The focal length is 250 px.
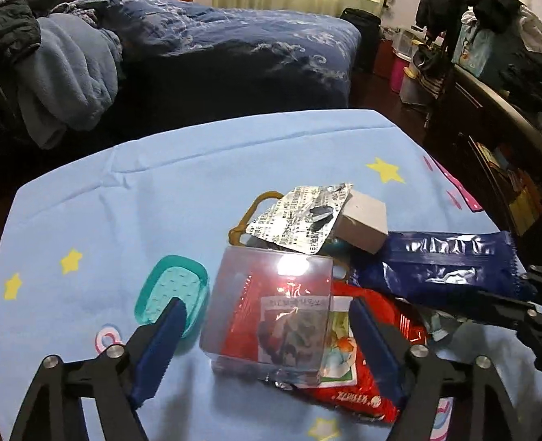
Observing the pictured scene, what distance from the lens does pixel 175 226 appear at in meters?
0.185

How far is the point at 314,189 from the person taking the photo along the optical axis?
0.210 meters

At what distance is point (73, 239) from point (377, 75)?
3042 millimetres

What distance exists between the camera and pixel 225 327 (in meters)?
0.094

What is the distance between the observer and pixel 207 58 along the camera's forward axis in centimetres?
51.8

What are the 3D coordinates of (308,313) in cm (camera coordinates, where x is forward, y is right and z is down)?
(9.6, 1.6, 3.7)

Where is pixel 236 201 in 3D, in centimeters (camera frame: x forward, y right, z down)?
(20.8, -2.9, -1.6)

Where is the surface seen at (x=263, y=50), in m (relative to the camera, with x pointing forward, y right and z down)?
(0.489, -0.015, -0.400)

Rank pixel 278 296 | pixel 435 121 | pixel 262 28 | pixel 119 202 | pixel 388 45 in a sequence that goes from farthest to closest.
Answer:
pixel 388 45
pixel 435 121
pixel 262 28
pixel 119 202
pixel 278 296

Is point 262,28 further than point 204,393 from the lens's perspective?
Yes

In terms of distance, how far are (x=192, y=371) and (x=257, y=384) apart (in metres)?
0.038

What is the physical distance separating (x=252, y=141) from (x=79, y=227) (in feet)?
0.656

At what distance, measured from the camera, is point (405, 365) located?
0.063 meters

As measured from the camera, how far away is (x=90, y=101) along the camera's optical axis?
1.298 ft

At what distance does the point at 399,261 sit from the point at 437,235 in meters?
0.044

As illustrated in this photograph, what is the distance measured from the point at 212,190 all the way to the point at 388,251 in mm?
153

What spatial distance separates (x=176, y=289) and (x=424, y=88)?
6.962ft

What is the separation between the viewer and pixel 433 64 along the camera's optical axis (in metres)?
1.212

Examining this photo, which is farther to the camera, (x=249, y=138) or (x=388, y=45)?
(x=388, y=45)

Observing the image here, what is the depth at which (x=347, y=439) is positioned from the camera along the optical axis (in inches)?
3.86

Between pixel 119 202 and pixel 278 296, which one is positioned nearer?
pixel 278 296

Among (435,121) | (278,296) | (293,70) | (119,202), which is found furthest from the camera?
(435,121)

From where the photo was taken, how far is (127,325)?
0.131m
